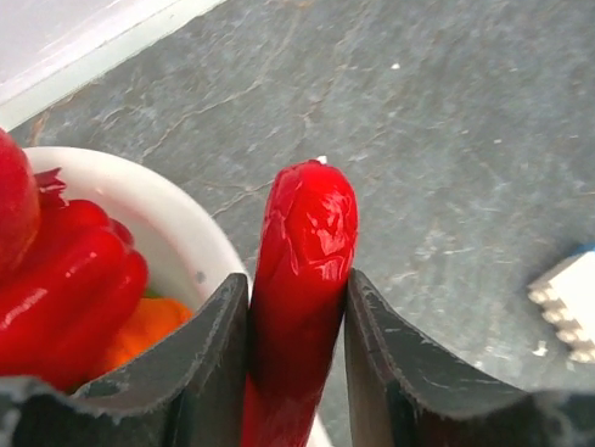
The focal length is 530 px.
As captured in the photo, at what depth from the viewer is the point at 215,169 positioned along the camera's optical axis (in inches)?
14.80

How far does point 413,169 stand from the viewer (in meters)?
0.387

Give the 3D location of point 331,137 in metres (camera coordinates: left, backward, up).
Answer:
(-0.025, -0.388, 0.064)

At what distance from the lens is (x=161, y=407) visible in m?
0.058

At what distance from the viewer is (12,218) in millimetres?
176

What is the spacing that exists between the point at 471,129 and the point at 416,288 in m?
0.130

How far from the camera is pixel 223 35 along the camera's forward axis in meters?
0.401

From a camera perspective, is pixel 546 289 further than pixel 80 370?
Yes

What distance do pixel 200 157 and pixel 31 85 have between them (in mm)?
135

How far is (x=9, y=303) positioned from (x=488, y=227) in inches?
12.15

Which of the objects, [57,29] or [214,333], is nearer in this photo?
[214,333]

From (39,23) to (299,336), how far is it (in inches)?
13.00

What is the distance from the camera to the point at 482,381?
75 mm

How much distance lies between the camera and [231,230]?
366 millimetres

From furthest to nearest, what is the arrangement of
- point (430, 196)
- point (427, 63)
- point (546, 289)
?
point (427, 63) → point (430, 196) → point (546, 289)

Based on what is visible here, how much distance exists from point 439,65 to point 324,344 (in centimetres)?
33.5

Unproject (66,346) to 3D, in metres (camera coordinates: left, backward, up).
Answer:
(0.093, -0.213, -0.050)

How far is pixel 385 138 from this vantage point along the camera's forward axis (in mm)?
391

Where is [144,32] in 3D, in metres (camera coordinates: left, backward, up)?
(0.116, -0.397, 0.145)

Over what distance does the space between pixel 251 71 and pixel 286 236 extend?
30.0 cm

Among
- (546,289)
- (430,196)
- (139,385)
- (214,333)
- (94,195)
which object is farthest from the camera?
(430,196)

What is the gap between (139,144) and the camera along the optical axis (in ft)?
1.235

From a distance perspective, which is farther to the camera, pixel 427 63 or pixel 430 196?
pixel 427 63
